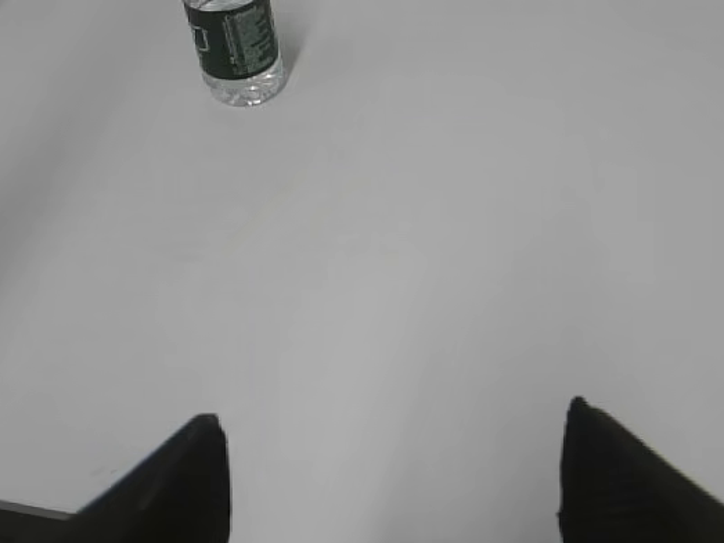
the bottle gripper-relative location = left: 4 in, then up: 2 in, then forward: 16 in
